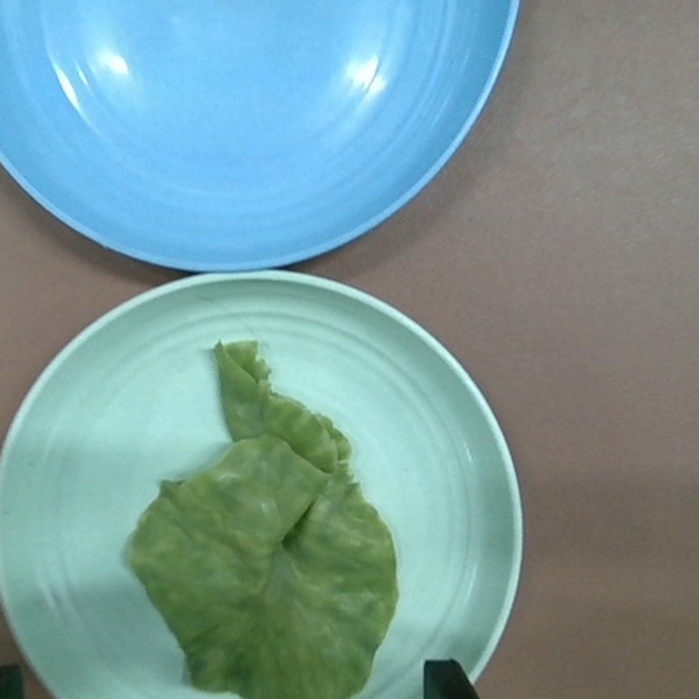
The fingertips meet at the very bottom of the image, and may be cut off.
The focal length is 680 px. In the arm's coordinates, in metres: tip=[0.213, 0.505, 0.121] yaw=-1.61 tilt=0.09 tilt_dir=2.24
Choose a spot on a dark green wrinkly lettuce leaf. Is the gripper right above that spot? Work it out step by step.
Dark green wrinkly lettuce leaf: at (270, 561)
Where the gripper would land: (256, 541)
Gap right in the picture ~ 0.005 m
Gap up in the picture ~ -0.009 m
Picture right, in the arm's axes = (cos(yaw), sin(yaw)) = (cos(-1.61), sin(-1.61)) = (-0.039, -0.999)
Picture up, in the arm's axes = (-sin(yaw), cos(yaw)) = (0.999, -0.039)
Move = gap right * picture right + gap up * picture up = 0.005 * (-0.039, -0.999) + (-0.009) * (0.999, -0.039) = (-0.009, -0.005) m
New position = tip + move = (0.213, 0.505) + (-0.009, -0.005) = (0.204, 0.500) m
Length of the move = sqrt((-0.009)**2 + (-0.005)**2) = 0.010 m
Lined up (within 0.02 m)? 0.010 < 0.02, so yes
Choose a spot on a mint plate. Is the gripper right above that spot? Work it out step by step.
Mint plate: at (56, 508)
Where the gripper would land: (256, 541)
Gap right in the picture ~ -0.078 m
Gap up in the picture ~ 0.009 m
Picture right, in the arm's axes = (cos(yaw), sin(yaw)) = (cos(-1.61), sin(-1.61)) = (-0.039, -0.999)
Picture up, in the arm's axes = (-sin(yaw), cos(yaw)) = (0.999, -0.039)
Move = gap right * picture right + gap up * picture up = -0.078 * (-0.039, -0.999) + 0.009 * (0.999, -0.039) = (0.012, 0.078) m
New position = tip + move = (0.213, 0.505) + (0.012, 0.078) = (0.225, 0.583) m
Length of the move = sqrt(0.012**2 + 0.078**2) = 0.079 m
Lined up (within 0.02 m)? 0.079 >= 0.02, so no
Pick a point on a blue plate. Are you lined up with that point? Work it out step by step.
Blue plate: at (232, 123)
Where the gripper would land: (256, 541)
Gap right in the picture ~ -0.008 m
Gap up in the picture ~ 0.152 m
Picture right, in the arm's axes = (cos(yaw), sin(yaw)) = (cos(-1.61), sin(-1.61)) = (-0.039, -0.999)
Picture up, in the arm's axes = (-sin(yaw), cos(yaw)) = (0.999, -0.039)
Move = gap right * picture right + gap up * picture up = -0.008 * (-0.039, -0.999) + 0.152 * (0.999, -0.039) = (0.152, 0.002) m
New position = tip + move = (0.213, 0.505) + (0.152, 0.002) = (0.365, 0.507) m
Length of the move = sqrt(0.152**2 + 0.002**2) = 0.152 m
Lined up (within 0.02 m)? 0.152 >= 0.02, so no
